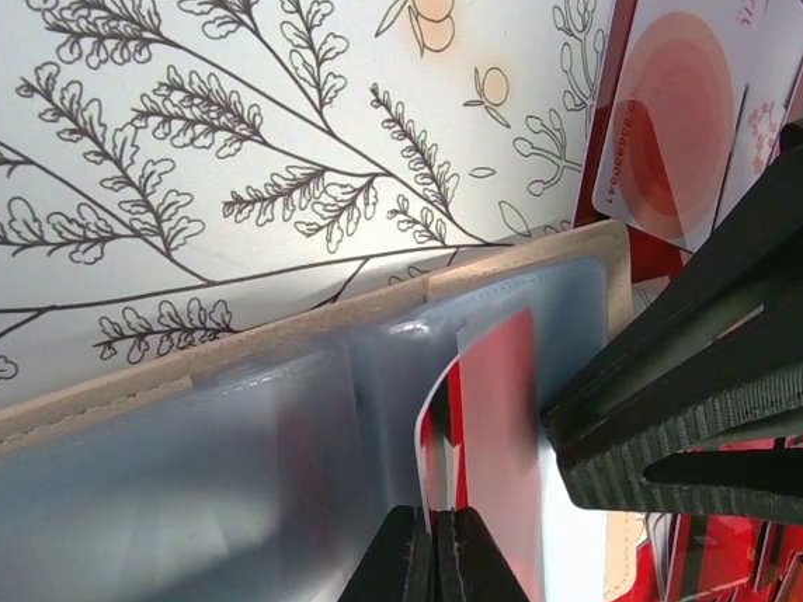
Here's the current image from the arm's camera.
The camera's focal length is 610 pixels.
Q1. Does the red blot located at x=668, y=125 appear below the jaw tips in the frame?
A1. No.

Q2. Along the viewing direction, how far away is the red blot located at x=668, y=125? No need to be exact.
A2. 6 inches.

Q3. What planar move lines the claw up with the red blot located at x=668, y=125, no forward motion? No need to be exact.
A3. Right: 2 inches, then up: 2 inches.

